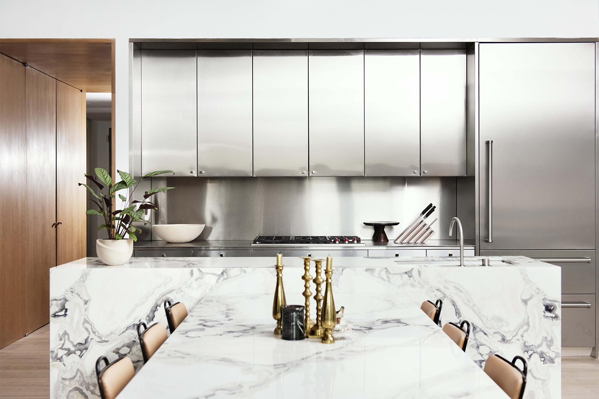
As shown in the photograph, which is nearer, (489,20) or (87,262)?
(87,262)

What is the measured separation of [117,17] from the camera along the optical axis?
3.58 metres

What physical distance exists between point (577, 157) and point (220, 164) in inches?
125

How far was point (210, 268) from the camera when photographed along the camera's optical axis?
2.32 m

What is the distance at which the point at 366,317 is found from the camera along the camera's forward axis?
169cm

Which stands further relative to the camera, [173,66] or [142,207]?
[173,66]

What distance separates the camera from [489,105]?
3684 mm

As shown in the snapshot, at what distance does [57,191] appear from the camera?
4.46m

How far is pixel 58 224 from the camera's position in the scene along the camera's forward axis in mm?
4484

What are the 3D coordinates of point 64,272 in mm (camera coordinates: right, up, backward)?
(-1279, -400, -2279)

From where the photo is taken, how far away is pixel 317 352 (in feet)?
4.24

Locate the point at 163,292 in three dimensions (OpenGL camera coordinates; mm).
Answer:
(-746, -511, -2297)

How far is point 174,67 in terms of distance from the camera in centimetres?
385

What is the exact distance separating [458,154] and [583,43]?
4.62 feet

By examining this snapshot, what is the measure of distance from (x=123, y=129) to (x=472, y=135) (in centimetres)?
307

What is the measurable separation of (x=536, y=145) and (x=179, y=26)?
10.7 feet

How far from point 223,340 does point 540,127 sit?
3439 millimetres

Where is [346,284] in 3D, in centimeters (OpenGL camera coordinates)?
(26, -47, -232)

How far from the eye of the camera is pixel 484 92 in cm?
369

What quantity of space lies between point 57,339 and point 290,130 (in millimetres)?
2452

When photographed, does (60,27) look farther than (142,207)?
Yes

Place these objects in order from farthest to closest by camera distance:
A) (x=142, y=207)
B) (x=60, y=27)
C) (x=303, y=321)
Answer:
(x=60, y=27) → (x=142, y=207) → (x=303, y=321)

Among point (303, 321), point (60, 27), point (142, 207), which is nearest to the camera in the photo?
point (303, 321)
